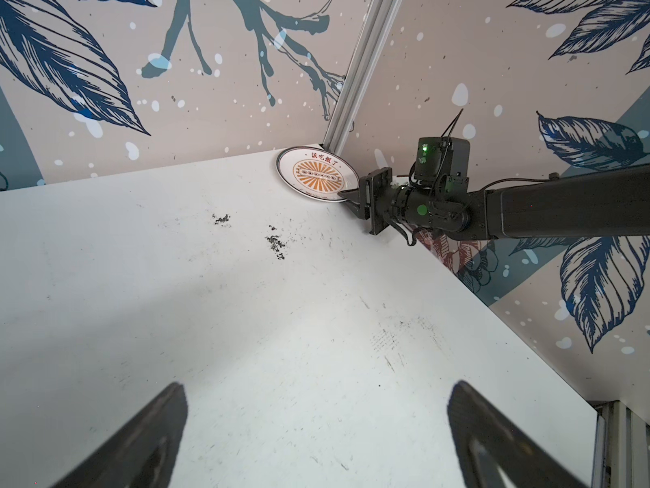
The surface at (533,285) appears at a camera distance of 51.4 cm.
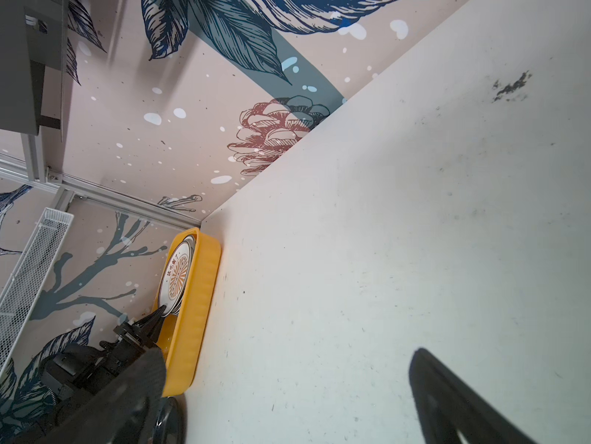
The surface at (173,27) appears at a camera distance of 34.8 cm.
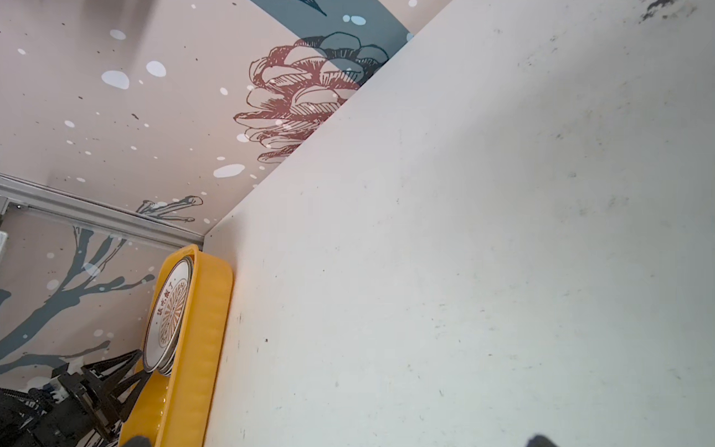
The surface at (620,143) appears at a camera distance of 22.2 cm.
